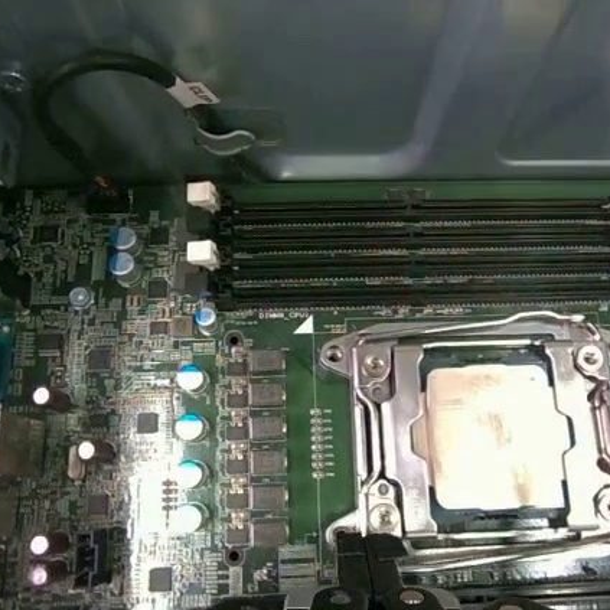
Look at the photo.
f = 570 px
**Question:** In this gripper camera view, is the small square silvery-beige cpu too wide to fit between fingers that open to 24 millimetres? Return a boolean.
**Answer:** true

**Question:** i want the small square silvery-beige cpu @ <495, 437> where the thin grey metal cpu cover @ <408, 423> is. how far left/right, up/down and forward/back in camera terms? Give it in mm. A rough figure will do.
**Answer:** 26 millimetres left / 4 millimetres up / 1 millimetre forward

